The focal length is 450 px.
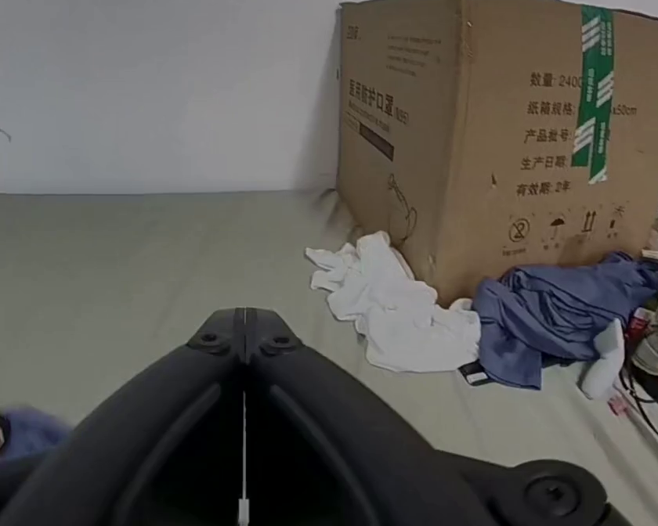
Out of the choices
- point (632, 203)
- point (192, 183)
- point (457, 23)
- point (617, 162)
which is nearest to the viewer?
point (457, 23)

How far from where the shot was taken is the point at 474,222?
0.66 m

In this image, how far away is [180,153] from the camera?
3.595 ft

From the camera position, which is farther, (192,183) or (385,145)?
(192,183)

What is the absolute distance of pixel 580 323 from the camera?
2.104ft

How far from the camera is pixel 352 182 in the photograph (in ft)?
3.53

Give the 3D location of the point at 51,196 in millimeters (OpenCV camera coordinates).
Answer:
(-732, -144, 1020)

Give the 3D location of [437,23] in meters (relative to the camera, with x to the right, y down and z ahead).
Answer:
(0.167, -0.326, 0.562)

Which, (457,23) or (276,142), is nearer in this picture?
(457,23)

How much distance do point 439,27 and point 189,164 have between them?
777mm

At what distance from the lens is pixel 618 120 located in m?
0.64

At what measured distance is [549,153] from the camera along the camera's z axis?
63.0 cm

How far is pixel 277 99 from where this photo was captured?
108.9 cm

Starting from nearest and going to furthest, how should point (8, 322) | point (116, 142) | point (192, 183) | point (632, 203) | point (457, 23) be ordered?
point (457, 23) < point (8, 322) < point (632, 203) < point (116, 142) < point (192, 183)

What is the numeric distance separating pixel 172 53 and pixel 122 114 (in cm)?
21.0

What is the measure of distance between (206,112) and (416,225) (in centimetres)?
64.8

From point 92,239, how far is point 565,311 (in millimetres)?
889

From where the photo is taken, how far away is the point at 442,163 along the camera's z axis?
24.57 inches

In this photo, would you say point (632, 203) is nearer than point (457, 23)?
No

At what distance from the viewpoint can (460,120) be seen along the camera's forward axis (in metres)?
0.57

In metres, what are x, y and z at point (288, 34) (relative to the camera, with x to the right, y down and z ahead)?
(-0.090, -0.570, 1.011)

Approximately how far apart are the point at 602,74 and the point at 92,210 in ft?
3.60

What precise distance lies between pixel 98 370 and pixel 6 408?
0.436ft
